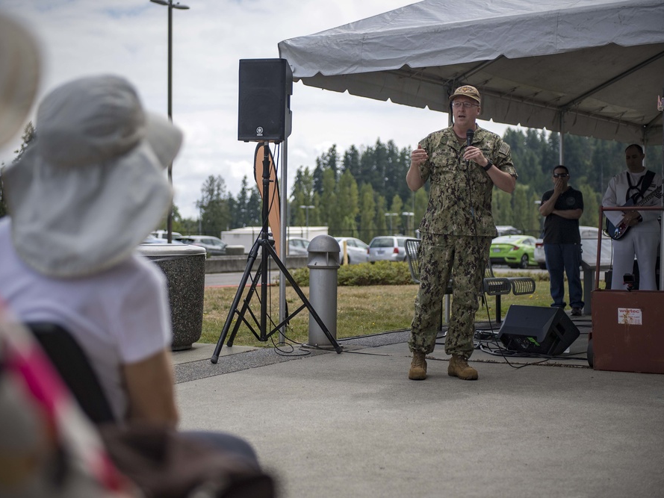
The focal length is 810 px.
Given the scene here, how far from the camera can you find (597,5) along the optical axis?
6.21 m

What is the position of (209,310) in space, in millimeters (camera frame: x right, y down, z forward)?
(-1961, 981, 13042)

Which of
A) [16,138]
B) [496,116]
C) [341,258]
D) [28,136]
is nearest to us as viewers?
[16,138]

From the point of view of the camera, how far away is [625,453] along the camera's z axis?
158 inches

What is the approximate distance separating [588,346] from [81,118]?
5759 mm

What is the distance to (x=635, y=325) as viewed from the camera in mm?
6310

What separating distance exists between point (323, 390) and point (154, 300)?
4282 mm

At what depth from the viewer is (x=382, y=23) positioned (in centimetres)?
731

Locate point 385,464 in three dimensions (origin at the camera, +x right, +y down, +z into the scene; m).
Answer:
(0.26, 1.02, 3.88)

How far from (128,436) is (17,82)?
57 cm

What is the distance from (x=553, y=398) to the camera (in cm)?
540

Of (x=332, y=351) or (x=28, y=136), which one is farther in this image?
(x=332, y=351)

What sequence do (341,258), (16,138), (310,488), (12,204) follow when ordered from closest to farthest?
(16,138)
(12,204)
(310,488)
(341,258)

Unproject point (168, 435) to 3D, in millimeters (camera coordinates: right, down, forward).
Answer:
(-261, 298, 1300)

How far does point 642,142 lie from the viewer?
13.3 metres

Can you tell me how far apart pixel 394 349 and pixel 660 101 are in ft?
10.7

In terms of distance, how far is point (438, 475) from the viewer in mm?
3683

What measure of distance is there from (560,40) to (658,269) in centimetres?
488

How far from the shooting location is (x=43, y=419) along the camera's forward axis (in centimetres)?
91

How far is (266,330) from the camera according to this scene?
8.45 meters

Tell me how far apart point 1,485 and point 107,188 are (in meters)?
0.74

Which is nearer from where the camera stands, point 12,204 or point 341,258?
point 12,204

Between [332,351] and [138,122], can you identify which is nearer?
[138,122]
